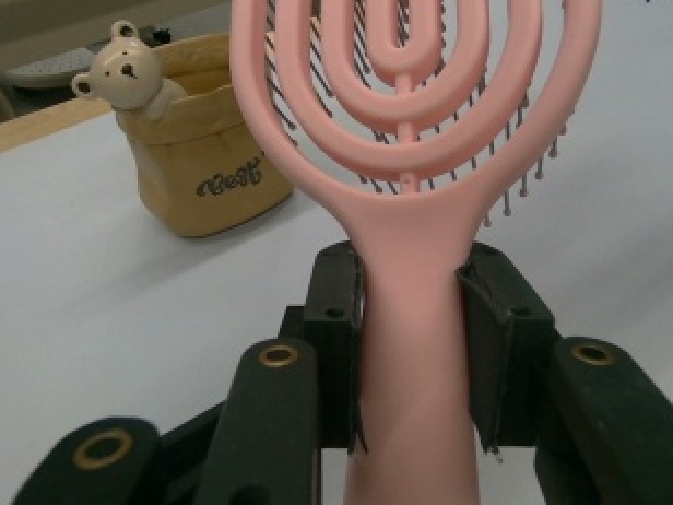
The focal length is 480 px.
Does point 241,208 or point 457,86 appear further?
point 241,208

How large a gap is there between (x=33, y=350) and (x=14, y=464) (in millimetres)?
54

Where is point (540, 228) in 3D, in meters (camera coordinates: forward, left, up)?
(0.234, -0.103, 0.012)

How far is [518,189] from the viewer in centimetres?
24.9

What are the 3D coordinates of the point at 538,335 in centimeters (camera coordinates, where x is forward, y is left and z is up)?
(6.6, -2.9, -1.2)

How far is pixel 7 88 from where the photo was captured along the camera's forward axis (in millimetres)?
1704

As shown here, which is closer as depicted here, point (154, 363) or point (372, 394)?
point (372, 394)

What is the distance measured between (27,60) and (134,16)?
29.1 centimetres

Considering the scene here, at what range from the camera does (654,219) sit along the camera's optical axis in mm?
227

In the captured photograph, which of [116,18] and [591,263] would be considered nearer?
[591,263]

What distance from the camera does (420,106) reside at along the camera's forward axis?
0.078 meters

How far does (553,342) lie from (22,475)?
0.663ft

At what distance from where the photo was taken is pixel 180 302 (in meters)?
0.231

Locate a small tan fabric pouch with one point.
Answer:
(204, 167)

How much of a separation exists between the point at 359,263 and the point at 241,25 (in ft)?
0.165

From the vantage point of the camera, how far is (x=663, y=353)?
18.1 centimetres

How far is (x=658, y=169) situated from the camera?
0.825 feet

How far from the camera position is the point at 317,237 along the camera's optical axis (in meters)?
0.249
